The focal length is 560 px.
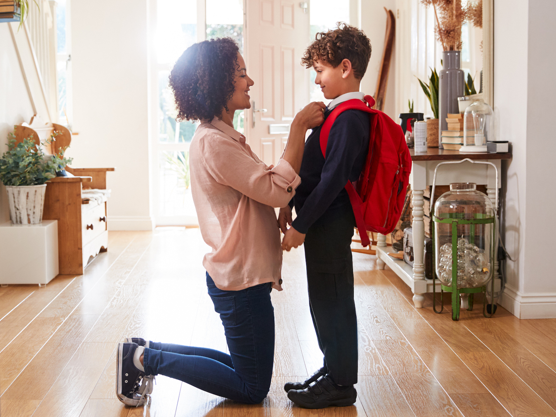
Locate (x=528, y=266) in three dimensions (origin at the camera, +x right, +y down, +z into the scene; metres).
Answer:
(1.21, 0.28, 2.76)

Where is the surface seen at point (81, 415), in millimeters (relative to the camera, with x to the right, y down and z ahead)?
(-625, 658, 1765)

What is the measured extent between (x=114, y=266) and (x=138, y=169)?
1853 millimetres

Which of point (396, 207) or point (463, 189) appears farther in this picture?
point (463, 189)

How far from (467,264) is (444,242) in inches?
7.4

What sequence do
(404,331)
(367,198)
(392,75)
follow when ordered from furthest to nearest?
(392,75)
(404,331)
(367,198)

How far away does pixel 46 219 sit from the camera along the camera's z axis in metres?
3.68

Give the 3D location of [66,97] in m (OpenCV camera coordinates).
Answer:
(-2.27, -1.19, 5.95)

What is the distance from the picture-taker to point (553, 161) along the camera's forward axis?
2.72 m

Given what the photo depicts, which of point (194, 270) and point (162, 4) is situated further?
point (162, 4)

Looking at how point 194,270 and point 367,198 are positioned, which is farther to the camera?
point 194,270

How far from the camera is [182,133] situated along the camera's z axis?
6097 millimetres

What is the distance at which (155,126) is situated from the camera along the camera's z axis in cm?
595

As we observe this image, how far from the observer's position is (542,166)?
272 cm

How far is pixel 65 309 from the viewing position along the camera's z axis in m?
2.94

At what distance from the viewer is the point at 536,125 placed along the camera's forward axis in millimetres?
2704

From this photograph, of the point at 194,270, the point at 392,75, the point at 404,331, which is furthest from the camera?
the point at 392,75

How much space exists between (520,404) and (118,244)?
3729 millimetres

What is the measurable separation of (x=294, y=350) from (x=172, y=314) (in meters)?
0.79

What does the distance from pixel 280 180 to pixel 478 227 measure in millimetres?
1648

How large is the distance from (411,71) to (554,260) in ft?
8.65

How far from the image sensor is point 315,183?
177 centimetres

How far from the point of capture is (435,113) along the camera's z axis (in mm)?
3603
